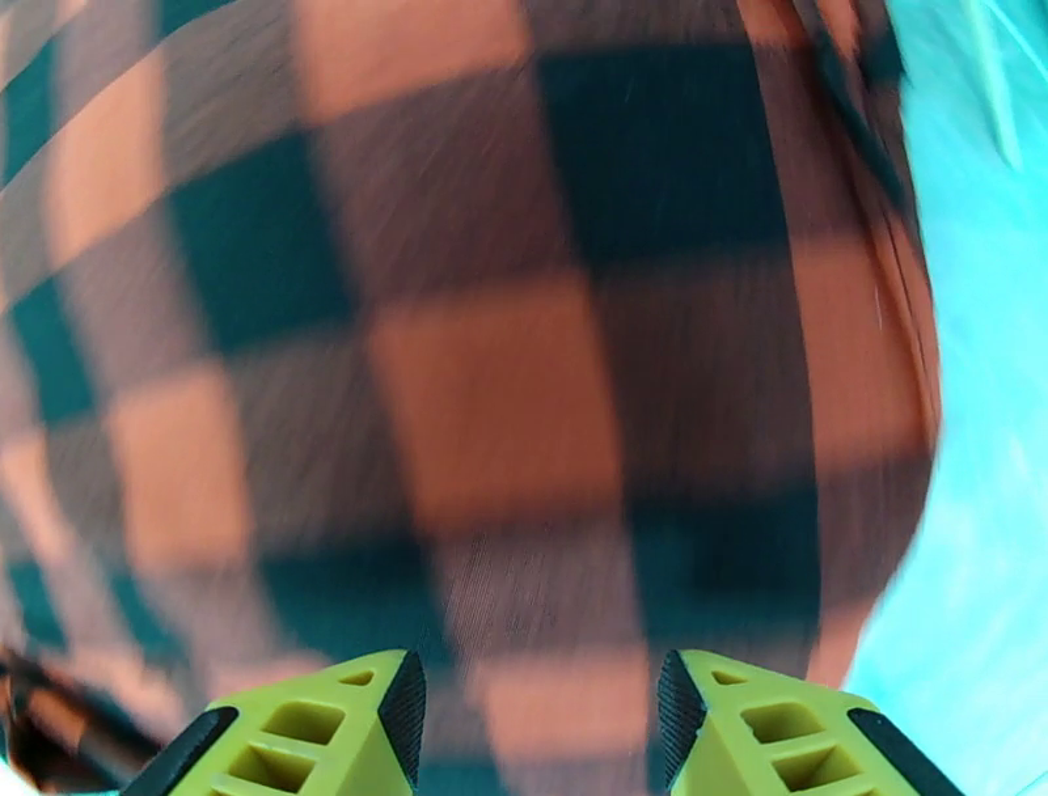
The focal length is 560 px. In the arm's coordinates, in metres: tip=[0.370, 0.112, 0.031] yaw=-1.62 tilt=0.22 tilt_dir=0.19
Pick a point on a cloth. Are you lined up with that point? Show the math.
Cloth: at (485, 335)
Going straight down, the gripper lands at: (556, 602)
Gap right in the image ≈ -0.013 m
Gap up in the image ≈ 0.056 m
Image right, in the arm's axes = (cos(yaw), sin(yaw)) = (cos(-1.62), sin(-1.62)) = (-0.049, -0.999)
Image up, in the arm's axes = (-sin(yaw), cos(yaw)) = (0.999, -0.049)
Move = gap right × image right + gap up × image up = -0.013 × (-0.049, -0.999) + 0.056 × (0.999, -0.049) = (0.057, 0.010) m
New position = tip + move = (0.370, 0.112) + (0.057, 0.010) = (0.427, 0.122) m
Distance to move = √(0.057² + 0.010²) = 0.058 m
Lined up (within 0.02 m)? 0.058 ≥ 0.02, so no
